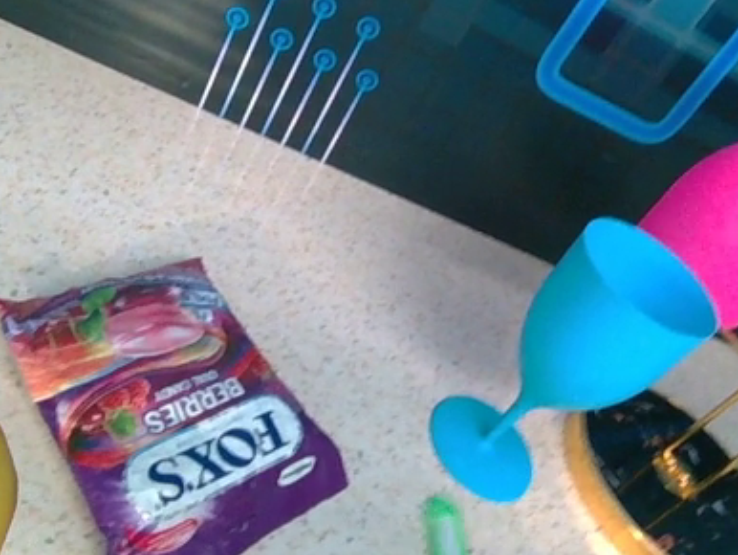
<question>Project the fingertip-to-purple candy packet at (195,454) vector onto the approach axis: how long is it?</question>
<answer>7.4 inches ahead.</answer>
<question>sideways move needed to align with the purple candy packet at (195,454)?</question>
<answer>Probably 3.5 inches to the left.</answer>
